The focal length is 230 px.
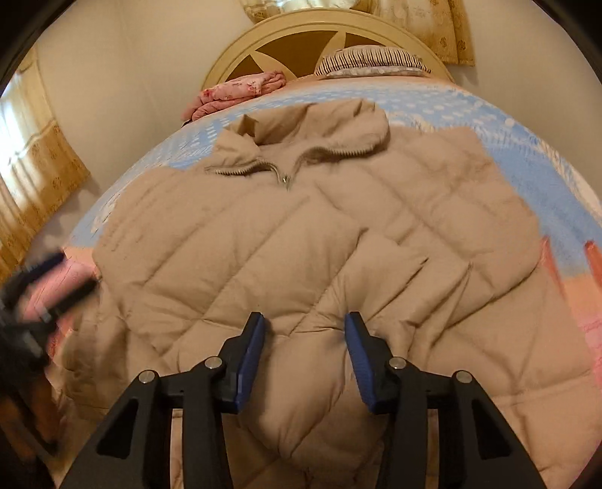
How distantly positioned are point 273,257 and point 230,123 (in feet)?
0.933

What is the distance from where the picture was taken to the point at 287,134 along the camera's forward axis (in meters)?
0.323

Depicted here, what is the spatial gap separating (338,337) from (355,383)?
0.028m

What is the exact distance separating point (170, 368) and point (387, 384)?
11.5 centimetres

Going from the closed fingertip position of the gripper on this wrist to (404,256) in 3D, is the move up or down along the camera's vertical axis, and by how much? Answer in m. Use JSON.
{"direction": "up", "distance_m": 0.038}

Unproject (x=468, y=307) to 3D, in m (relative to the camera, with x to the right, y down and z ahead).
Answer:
(0.088, 0.026, 0.097)

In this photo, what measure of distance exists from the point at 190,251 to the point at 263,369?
4.56 inches

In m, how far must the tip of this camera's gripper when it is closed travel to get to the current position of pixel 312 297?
0.015

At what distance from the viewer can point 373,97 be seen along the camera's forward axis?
1.640 ft

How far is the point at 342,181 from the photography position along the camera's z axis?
7.10 inches

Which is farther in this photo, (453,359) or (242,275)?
(242,275)

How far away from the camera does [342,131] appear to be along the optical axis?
0.255 m

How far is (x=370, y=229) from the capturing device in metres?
0.147

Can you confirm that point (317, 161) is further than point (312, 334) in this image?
Yes

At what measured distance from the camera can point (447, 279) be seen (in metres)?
0.107

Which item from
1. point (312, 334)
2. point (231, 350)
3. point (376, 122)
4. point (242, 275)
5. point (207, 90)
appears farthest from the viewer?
point (207, 90)

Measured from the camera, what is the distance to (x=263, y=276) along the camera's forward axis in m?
0.136

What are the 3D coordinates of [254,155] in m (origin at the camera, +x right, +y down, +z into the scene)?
(-0.062, -0.133, 0.269)

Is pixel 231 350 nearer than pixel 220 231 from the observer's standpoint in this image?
Yes

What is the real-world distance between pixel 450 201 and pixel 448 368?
113 mm

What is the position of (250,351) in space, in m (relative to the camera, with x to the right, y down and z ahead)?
(-0.022, 0.038, 0.088)

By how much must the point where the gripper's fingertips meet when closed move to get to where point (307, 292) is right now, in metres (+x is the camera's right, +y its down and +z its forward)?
(0.001, -0.017, 0.002)

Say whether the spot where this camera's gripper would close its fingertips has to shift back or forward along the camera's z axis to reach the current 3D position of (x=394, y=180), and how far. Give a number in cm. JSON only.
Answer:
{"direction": "forward", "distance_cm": 3.6}

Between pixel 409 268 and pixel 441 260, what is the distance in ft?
0.066

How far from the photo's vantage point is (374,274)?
0.421 ft

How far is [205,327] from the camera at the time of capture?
127 millimetres

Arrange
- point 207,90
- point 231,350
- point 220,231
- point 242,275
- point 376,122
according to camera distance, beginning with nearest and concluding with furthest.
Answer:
point 231,350
point 242,275
point 220,231
point 376,122
point 207,90
